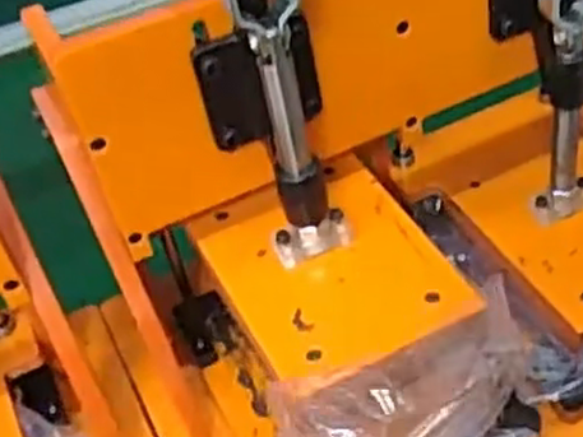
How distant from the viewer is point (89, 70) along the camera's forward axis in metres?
0.424

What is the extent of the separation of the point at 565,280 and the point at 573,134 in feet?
0.273

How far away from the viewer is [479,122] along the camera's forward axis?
0.618 m

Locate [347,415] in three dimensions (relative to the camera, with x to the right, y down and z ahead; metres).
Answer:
(0.025, 0.083, 0.394)

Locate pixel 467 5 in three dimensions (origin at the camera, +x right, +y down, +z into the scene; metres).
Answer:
(0.092, -0.110, 0.484)

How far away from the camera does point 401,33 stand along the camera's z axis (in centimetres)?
47.7

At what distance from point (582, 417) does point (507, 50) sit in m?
0.205

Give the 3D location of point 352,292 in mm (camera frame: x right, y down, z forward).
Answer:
(31, 36, 459)

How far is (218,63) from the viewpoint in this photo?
0.432 meters

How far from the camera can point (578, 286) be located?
0.513 m

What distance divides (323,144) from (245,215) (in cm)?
5.8

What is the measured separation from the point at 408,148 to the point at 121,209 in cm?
22.2

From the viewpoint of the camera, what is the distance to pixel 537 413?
1.608ft

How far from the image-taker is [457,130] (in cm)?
62.2

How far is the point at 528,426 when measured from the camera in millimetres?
485

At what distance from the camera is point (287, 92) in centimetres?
41.9
